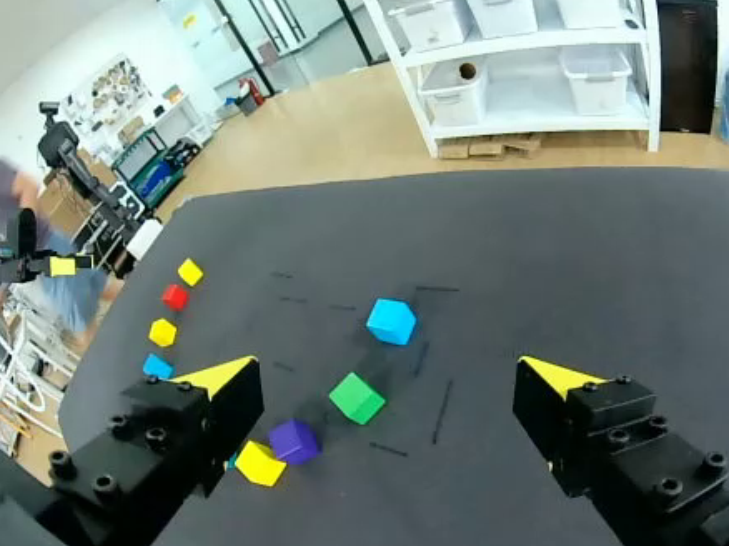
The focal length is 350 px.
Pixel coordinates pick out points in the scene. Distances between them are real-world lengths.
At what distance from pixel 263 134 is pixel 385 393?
3.488 m

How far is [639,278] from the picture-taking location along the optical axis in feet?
0.789

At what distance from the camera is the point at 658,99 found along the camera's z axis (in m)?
0.926

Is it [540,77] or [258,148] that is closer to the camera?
[540,77]

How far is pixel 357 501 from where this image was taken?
0.245 m

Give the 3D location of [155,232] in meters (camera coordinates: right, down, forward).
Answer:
(-1.565, -0.263, 2.283)

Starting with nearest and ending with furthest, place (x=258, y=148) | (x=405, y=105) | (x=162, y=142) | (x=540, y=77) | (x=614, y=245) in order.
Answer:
(x=614, y=245) < (x=540, y=77) < (x=405, y=105) < (x=258, y=148) < (x=162, y=142)

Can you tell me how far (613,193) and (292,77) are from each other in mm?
4382

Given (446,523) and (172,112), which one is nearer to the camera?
(446,523)

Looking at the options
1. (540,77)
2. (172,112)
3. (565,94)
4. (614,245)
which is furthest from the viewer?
(172,112)

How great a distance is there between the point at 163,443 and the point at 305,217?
1.583 ft

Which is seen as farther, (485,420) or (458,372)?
(458,372)

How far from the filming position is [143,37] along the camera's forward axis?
3.238 meters

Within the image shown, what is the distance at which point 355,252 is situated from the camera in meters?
0.428

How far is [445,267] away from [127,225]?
2690 mm

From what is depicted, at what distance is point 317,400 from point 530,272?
236 millimetres

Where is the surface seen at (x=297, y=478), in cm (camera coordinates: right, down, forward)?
(-6.5, 18.9, 28.0)

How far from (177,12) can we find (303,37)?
2.089 m

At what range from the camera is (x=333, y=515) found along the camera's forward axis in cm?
24.5

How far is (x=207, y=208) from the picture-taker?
0.740 meters

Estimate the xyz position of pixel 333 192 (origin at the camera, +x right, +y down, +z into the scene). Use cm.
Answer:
(-4.9, -12.4, 53.6)

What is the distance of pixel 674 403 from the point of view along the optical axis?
0.558ft

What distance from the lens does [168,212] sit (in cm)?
320.6
